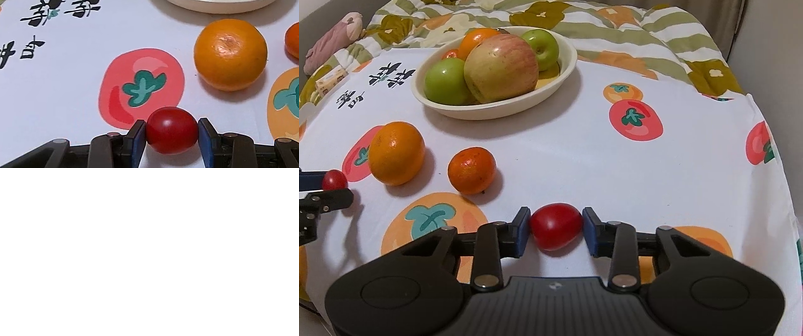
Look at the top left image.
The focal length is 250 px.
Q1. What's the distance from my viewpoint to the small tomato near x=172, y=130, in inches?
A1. approximately 5.4 in

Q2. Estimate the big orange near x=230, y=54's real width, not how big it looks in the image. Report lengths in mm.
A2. approximately 56 mm

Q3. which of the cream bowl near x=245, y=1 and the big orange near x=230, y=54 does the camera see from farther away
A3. the cream bowl

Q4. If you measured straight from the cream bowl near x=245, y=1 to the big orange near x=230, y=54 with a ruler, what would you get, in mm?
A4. approximately 73 mm

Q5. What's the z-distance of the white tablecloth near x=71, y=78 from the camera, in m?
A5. approximately 0.224 m

